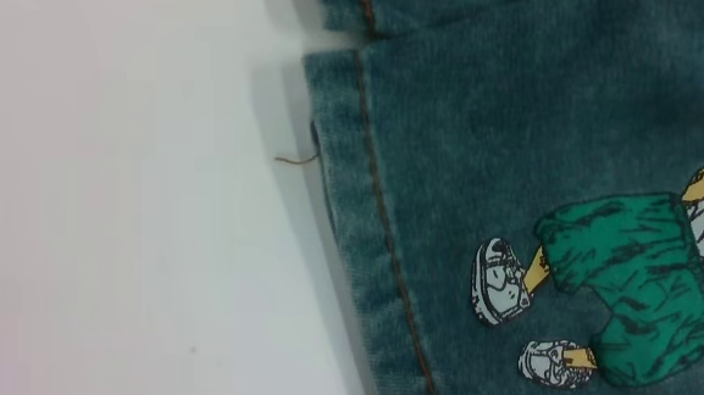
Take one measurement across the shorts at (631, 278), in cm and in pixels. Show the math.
Actual size ≈ 5.9 cm
Edge pixels: (601, 199), (669, 376)
Size in the image = √((669 - 601)² + (376 - 199)²) = 190 px
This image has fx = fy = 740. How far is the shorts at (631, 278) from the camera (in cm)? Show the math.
Distance = focal length × actual size / size in the image = 740 × 5.9 / 190 = 23.0 cm
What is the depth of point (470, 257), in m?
0.219
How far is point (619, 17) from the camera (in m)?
0.238
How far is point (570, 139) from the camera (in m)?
0.236
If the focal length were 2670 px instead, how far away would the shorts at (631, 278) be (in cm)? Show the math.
Distance = focal length × actual size / size in the image = 2670 × 5.9 / 190 = 82.9 cm
